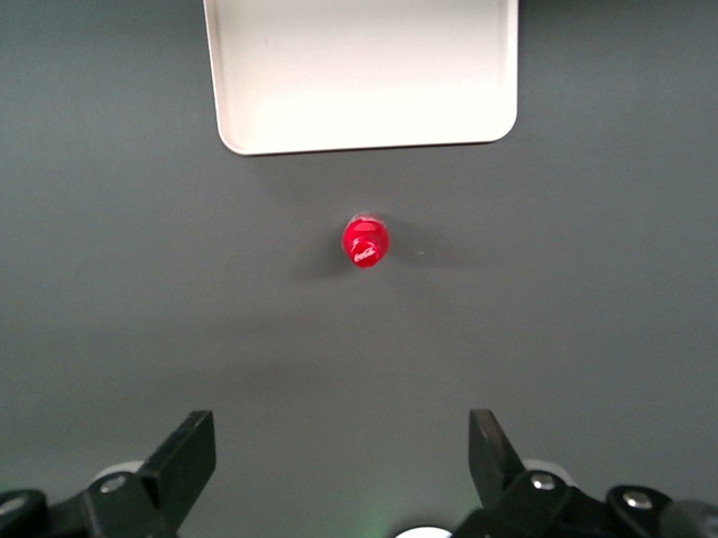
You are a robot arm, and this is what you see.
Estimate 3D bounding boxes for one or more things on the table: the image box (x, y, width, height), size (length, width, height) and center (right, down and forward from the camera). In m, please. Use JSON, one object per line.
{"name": "red Coca-Cola bottle", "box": [342, 213, 47, 55], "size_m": [0.047, 0.044, 0.183], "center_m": [0.007, -0.041, 0.494]}

